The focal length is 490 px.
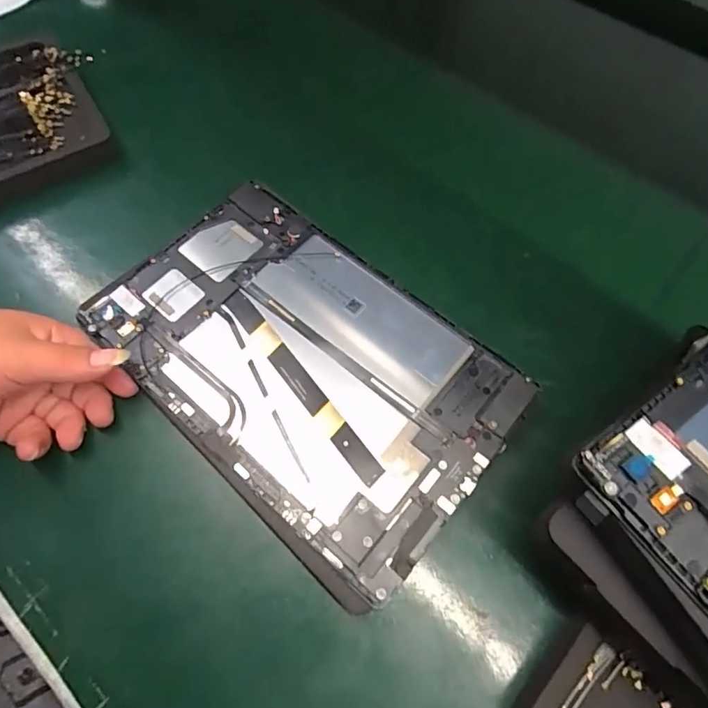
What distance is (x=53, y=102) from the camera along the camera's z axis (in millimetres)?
398

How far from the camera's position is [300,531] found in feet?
0.835

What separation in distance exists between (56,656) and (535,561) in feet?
0.839

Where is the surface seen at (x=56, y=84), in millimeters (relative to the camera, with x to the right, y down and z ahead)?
(-249, -226, 403)

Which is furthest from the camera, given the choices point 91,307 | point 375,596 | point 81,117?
point 81,117

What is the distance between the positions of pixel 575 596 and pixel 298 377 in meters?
0.190

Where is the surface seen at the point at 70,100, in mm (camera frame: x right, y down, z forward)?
(-236, -211, 401)

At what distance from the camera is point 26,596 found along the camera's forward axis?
0.860ft

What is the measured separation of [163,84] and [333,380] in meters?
0.353

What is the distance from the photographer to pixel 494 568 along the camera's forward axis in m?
0.273

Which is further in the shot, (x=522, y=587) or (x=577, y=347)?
(x=577, y=347)

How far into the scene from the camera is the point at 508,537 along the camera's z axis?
28.1cm

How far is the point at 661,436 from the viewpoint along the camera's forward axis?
0.652ft

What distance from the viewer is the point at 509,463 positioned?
0.298 m

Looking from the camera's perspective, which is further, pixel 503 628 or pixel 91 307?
pixel 91 307

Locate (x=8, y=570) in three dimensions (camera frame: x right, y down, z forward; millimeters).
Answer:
(-187, 117, 266)

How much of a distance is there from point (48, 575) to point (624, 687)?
0.978 feet

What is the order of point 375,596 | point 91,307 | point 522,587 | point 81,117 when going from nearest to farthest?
point 375,596 → point 522,587 → point 91,307 → point 81,117

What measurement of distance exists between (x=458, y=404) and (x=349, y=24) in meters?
0.372

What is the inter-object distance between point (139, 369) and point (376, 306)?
0.147m

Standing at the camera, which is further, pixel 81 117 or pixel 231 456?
pixel 81 117

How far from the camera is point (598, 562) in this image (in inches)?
8.47

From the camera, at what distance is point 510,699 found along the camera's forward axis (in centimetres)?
24.5
